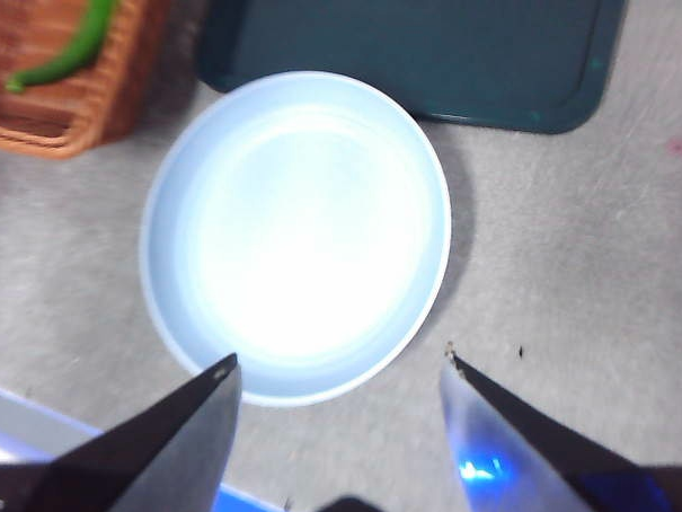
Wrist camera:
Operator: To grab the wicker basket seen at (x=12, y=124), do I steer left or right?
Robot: Going by the photo, left.
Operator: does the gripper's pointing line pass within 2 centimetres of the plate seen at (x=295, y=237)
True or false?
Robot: False.
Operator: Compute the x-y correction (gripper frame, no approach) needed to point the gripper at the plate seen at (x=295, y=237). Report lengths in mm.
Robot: Go 30 millimetres left and 27 millimetres down.
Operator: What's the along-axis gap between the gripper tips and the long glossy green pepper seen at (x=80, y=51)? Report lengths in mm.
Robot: Looks like 310 millimetres.
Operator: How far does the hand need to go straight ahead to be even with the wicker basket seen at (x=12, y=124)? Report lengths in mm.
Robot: That'd be 267 millimetres.
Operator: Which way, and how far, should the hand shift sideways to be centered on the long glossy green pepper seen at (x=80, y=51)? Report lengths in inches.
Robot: Roughly 7.7 inches left.
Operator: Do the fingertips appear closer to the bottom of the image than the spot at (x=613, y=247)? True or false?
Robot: True.
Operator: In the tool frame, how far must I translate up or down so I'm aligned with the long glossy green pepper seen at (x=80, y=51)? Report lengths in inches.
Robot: Go 3.4 inches up.
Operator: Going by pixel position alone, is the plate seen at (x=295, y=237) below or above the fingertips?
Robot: In the camera image, the plate seen at (x=295, y=237) is above the fingertips.
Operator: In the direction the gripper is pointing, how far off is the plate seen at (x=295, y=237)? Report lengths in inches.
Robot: 8.1 inches in the pointing direction.
